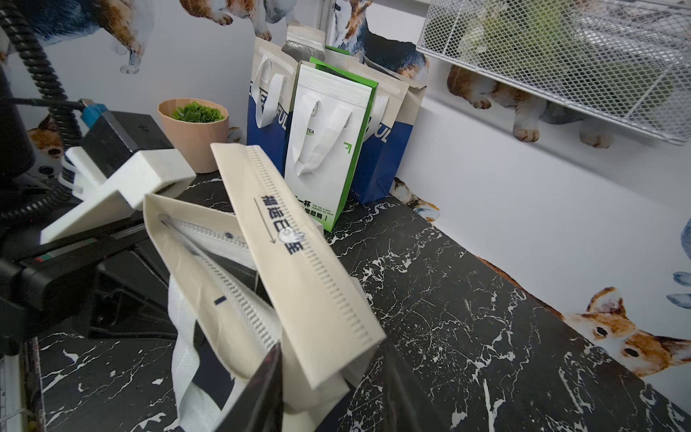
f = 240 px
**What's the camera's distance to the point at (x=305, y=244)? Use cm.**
9.7 cm

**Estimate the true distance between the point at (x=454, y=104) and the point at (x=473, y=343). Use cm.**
46.8 cm

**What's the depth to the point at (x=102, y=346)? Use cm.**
28.7 cm

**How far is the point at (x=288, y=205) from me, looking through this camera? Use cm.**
11.0 cm

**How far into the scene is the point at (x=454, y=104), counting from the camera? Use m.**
0.556 m

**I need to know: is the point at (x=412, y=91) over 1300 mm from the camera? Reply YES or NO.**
NO

